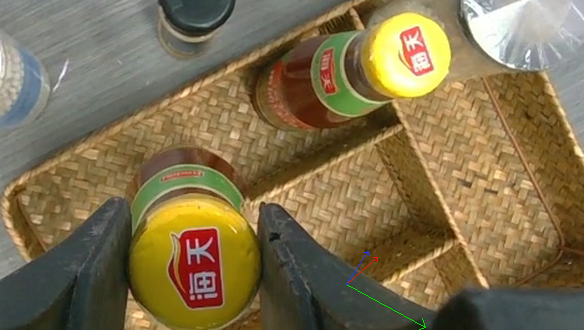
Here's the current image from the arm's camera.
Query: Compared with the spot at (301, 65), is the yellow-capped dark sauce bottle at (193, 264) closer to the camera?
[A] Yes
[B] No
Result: A
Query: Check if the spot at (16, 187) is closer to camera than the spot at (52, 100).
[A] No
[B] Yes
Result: B
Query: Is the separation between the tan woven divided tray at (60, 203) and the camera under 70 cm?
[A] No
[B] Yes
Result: B
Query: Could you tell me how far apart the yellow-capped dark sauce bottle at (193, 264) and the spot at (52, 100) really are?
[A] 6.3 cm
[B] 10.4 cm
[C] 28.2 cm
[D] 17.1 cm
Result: C
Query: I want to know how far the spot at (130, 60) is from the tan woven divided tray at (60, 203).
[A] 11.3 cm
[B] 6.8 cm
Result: A
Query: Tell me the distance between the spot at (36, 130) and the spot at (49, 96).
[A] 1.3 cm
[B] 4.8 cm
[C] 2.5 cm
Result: C
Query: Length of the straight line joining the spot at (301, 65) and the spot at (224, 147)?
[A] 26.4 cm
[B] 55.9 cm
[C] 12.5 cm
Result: C
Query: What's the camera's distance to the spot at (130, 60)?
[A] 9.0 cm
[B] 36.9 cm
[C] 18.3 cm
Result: B
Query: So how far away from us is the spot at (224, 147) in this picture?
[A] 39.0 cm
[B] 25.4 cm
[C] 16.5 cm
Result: A
